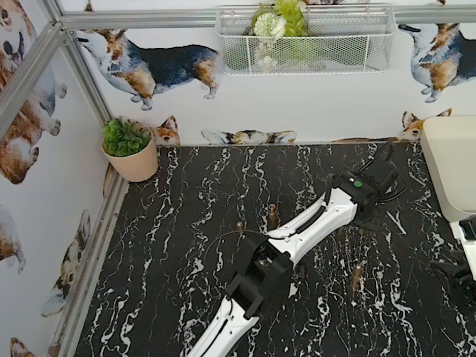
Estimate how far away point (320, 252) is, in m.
1.00
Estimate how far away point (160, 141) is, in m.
1.26
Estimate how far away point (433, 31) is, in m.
1.00
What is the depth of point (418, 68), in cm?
108.3
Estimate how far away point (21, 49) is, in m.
0.82
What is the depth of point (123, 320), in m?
0.89
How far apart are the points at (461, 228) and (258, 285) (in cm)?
32.7
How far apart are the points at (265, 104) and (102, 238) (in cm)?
58.4
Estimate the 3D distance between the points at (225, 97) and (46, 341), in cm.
74.2
